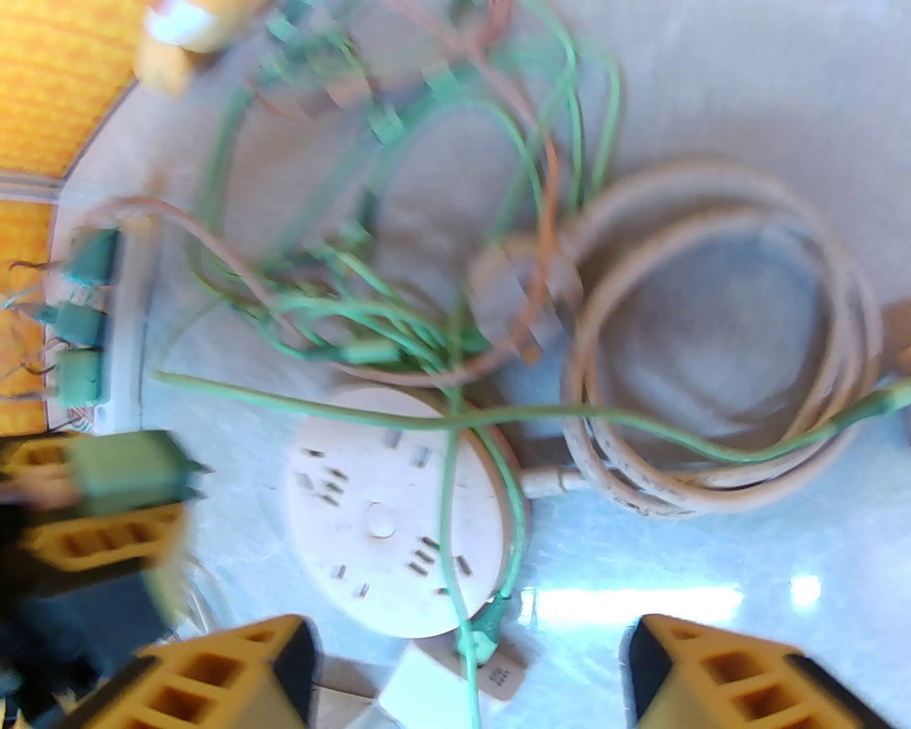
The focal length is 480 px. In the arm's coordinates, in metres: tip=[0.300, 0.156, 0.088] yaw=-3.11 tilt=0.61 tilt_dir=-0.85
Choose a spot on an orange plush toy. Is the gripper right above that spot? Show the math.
Orange plush toy: at (185, 31)
Spot straight below the gripper: (561, 514)
Gap right in the image ~ -0.214 m
Gap up in the image ~ 0.290 m
Image right, in the arm's axes = (cos(yaw), sin(yaw)) = (cos(-3.11), sin(-3.11)) = (-1.000, -0.032)
Image up, in the arm's axes = (-sin(yaw), cos(yaw)) = (0.032, -1.000)
Move = gap right * image right + gap up * image up = -0.214 * (-1.000, -0.032) + 0.290 * (0.032, -1.000) = (0.223, -0.283) m
Target = tip + move = (0.300, 0.156) + (0.223, -0.283) = (0.523, -0.127) m
Distance to move = sqrt(0.223**2 + (-0.283)**2) = 0.360 m
Lined up (within 0.02 m)? 0.360 >= 0.02, so no
